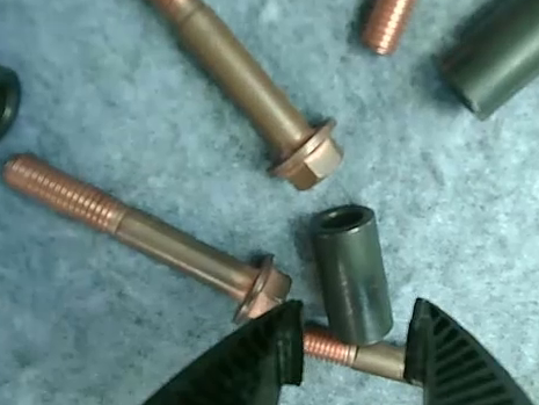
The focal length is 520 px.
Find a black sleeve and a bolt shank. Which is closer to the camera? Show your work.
Black sleeve: at (350, 272), depth: about 13.1 cm
Bolt shank: at (355, 351), depth: about 15.1 cm
Depths: 13.1 < 15.1
Closer to the camera: black sleeve
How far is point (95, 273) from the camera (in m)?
0.14
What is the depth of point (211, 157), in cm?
13.2
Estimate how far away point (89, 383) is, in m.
0.16
